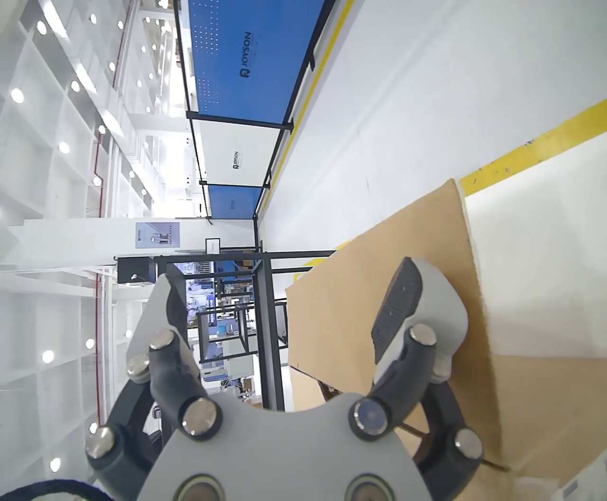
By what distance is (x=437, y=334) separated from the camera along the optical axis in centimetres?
7.4

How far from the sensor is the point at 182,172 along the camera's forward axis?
15.763ft

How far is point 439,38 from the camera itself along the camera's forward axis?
0.88 metres

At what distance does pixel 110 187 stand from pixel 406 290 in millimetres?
5230

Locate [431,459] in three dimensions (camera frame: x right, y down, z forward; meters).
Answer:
(0.038, 0.058, 0.062)

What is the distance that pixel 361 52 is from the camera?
139.4 cm

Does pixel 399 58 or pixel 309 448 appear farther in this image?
pixel 399 58

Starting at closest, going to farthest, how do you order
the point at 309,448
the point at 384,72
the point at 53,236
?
the point at 309,448
the point at 384,72
the point at 53,236

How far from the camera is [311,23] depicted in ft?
5.36

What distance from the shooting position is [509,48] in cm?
64.3

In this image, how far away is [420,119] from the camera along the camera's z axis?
3.364ft

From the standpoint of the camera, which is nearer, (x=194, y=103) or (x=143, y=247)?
(x=194, y=103)

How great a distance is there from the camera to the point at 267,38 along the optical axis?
169.1cm

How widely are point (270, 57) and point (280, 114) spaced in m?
0.57

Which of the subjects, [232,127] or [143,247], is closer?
[232,127]

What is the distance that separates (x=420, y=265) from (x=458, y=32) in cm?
128.3

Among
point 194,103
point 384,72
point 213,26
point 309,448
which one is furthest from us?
point 194,103

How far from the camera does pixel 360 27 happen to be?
137.7 centimetres

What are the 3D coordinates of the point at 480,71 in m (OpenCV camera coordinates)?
(0.664, -0.664, 0.746)

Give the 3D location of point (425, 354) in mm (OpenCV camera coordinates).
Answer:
(38, 30, 67)

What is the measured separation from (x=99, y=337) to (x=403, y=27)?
603.7 cm

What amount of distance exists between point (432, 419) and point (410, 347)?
0.03 metres

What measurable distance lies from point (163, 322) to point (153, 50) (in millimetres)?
6848
